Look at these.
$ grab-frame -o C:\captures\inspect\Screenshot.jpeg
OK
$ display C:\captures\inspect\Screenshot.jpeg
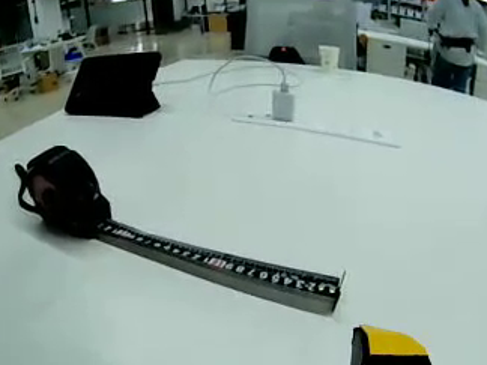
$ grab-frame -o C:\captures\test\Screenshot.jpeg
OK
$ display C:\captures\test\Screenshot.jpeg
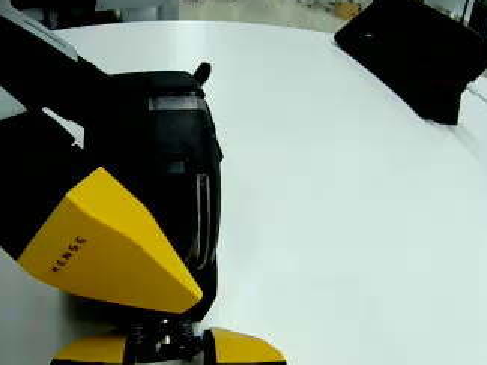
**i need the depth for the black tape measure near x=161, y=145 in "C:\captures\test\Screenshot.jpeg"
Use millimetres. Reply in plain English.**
The camera is separated from the black tape measure near x=161, y=145 in "C:\captures\test\Screenshot.jpeg" by 91 millimeters.

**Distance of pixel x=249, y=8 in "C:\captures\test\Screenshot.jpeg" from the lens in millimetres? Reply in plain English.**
Pixel x=249, y=8 in "C:\captures\test\Screenshot.jpeg" appears at a camera distance of 3229 millimeters.

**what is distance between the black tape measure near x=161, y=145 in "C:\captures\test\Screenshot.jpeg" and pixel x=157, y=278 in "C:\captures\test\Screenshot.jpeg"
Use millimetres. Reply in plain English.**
The real-world distance between the black tape measure near x=161, y=145 in "C:\captures\test\Screenshot.jpeg" and pixel x=157, y=278 in "C:\captures\test\Screenshot.jpeg" is approximately 39 millimeters.

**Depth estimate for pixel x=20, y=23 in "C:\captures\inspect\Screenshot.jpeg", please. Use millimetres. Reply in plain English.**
The camera sees pixel x=20, y=23 in "C:\captures\inspect\Screenshot.jpeg" at a depth of 4175 millimeters.

